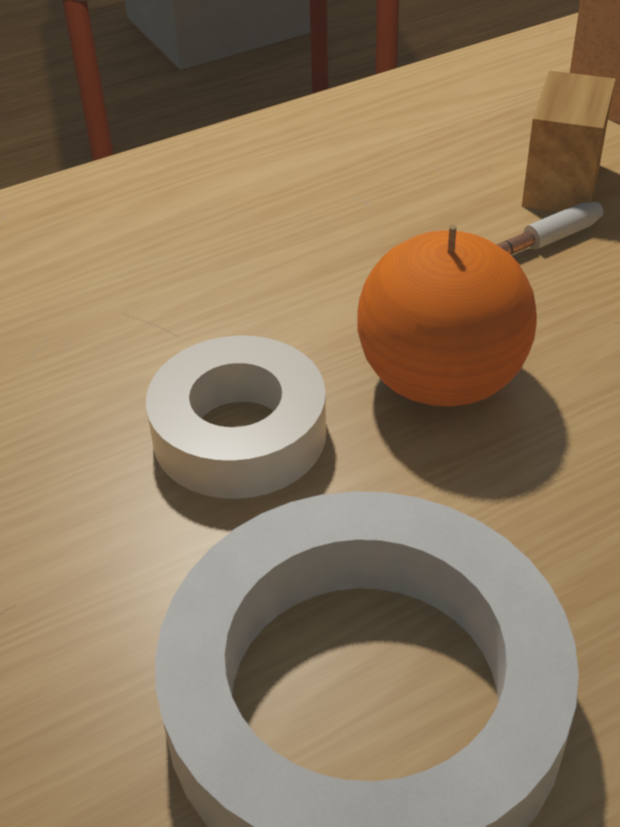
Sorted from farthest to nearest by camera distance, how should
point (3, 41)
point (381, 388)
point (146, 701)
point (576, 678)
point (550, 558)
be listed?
point (3, 41) → point (381, 388) → point (550, 558) → point (146, 701) → point (576, 678)

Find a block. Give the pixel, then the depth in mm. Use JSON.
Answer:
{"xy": [567, 140], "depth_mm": 461}

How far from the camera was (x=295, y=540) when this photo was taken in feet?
1.08

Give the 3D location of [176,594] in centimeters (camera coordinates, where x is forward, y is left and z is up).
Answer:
(31.7, 3.8, -5.1)

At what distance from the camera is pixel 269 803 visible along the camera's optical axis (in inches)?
10.69

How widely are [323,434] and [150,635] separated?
94 mm

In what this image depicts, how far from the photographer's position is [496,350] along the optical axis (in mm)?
367

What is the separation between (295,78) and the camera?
6.629 ft

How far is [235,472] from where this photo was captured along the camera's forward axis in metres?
0.36

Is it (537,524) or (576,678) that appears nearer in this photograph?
(576,678)

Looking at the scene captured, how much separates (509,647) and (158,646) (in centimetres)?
9.5

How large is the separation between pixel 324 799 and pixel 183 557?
0.11 m

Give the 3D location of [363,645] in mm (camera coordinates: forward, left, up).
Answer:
(331, -16, -69)

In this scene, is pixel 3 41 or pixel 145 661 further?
pixel 3 41

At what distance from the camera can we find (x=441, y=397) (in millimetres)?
378

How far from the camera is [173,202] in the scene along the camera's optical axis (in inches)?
19.63

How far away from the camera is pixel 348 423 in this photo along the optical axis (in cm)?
39.7

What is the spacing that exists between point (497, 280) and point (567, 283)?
94 mm
